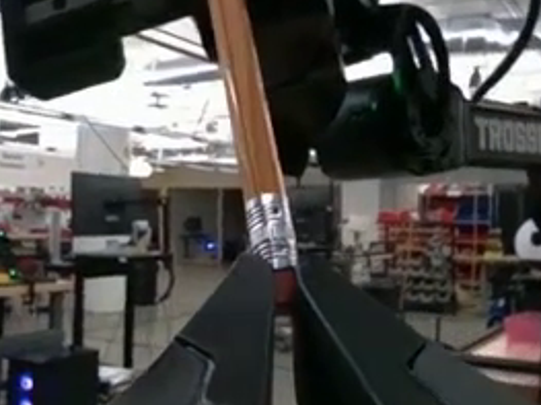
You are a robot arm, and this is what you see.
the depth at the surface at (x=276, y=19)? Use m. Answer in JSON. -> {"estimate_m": 0.247}
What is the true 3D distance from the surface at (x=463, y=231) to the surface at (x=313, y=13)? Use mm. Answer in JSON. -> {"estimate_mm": 4834}
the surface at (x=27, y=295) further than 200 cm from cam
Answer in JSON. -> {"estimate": true}
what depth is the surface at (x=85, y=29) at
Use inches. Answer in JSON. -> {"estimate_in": 9.9}
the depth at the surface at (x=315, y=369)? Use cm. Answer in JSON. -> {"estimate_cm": 8.6}
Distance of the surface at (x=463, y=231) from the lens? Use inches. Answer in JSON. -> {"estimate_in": 192.1}
